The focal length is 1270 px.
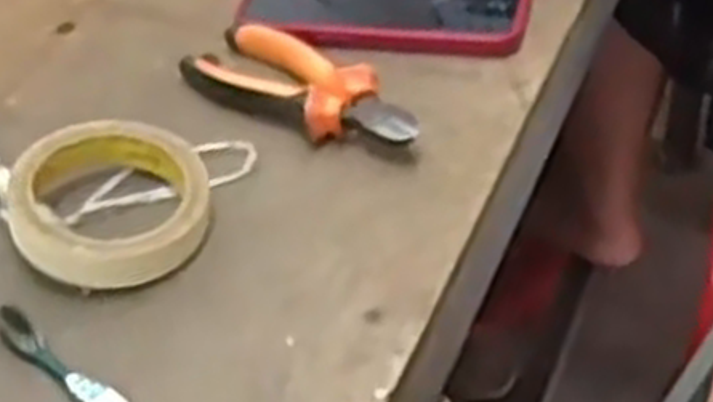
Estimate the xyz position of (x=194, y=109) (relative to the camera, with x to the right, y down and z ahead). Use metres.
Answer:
(-0.088, -0.050, 0.686)

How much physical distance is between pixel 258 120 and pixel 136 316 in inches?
5.64

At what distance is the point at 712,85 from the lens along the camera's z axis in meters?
1.455

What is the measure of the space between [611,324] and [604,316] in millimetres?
11

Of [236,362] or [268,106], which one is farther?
[268,106]

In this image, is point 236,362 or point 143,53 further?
point 143,53

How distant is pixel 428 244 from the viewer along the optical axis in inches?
23.74

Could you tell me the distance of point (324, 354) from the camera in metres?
0.562

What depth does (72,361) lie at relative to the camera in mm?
560

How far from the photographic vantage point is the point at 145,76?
0.717 m

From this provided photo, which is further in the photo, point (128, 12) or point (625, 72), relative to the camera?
point (625, 72)

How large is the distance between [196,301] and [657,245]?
98.6 centimetres

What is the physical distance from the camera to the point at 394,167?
651 mm

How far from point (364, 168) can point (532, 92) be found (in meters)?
0.105

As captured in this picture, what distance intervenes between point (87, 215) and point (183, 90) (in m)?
0.101

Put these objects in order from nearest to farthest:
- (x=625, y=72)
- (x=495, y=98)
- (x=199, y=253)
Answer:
(x=199, y=253) → (x=495, y=98) → (x=625, y=72)

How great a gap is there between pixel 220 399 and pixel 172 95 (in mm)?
214

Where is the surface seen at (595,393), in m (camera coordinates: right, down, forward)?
(0.253, 0.204, 1.383)

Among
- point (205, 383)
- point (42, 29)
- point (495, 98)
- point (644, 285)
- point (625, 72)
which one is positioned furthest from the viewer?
point (644, 285)

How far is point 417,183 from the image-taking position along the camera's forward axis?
640 mm

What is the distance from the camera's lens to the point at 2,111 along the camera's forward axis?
70.6cm

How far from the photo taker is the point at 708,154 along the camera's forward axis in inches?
62.36

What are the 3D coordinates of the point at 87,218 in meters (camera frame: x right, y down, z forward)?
(-0.137, 0.009, 0.636)
